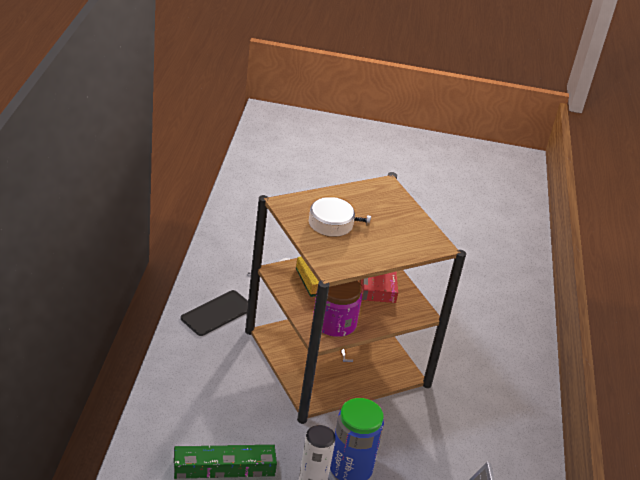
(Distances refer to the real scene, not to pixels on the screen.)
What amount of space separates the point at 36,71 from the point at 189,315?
59.9cm

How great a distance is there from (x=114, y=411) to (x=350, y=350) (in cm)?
99.0

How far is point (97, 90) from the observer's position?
8.121 feet

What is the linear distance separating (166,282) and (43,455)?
91.0cm

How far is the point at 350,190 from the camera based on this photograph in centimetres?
207.6

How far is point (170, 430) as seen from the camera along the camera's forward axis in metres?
1.992

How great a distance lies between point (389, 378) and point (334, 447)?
28.5 cm

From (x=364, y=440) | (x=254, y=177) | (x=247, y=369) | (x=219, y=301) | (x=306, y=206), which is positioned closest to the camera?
(x=364, y=440)

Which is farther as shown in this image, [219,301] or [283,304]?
[219,301]

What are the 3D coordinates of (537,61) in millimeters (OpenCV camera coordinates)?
(1040, -853, 4966)

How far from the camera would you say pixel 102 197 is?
2703mm

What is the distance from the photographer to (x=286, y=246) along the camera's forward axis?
2484 mm

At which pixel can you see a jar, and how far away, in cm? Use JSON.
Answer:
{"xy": [357, 439], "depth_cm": 186.0}

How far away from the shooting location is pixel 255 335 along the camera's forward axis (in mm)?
2213

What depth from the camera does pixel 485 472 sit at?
1753mm

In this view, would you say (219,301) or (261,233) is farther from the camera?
(219,301)

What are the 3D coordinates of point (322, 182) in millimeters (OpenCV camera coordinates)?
(7, -150, 2716)

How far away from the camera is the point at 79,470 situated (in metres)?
2.747
